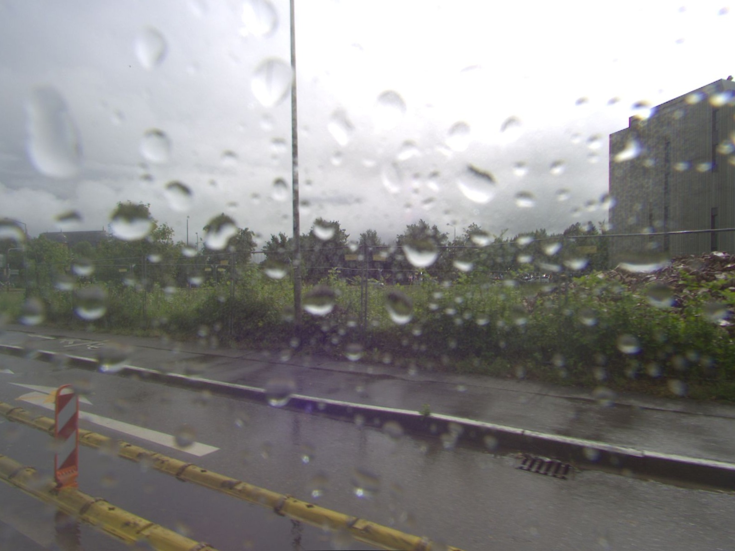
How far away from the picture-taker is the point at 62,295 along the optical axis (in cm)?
1428

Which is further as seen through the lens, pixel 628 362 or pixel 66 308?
pixel 66 308

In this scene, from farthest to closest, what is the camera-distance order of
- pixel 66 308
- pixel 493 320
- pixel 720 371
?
pixel 66 308 > pixel 493 320 > pixel 720 371

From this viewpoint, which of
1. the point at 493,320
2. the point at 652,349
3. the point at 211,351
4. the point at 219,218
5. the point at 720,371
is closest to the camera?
the point at 720,371

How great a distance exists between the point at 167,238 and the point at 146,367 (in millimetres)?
18188

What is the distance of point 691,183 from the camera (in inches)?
2395

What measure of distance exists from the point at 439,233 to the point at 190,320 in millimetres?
60790

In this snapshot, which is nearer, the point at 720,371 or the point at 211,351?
the point at 720,371

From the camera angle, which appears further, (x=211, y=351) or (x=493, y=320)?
(x=211, y=351)

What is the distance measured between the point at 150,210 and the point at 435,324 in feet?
66.8

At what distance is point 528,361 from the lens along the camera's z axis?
22.7 ft

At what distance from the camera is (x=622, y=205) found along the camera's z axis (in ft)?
233

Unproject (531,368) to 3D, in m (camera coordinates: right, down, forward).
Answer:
(2.34, 1.28, 6.51)

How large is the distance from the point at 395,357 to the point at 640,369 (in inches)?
144

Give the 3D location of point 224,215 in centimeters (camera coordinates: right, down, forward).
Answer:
(-2001, -811, 6280)

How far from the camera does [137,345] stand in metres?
9.76

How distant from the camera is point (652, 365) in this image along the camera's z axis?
6178 mm

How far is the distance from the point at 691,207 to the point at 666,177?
225 inches

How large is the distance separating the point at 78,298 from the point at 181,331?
16.8 feet

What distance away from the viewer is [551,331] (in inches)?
281

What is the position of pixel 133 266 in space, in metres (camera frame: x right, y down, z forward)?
(-11.53, -0.44, 21.94)

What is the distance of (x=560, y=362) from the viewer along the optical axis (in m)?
6.48

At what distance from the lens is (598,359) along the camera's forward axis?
21.7ft
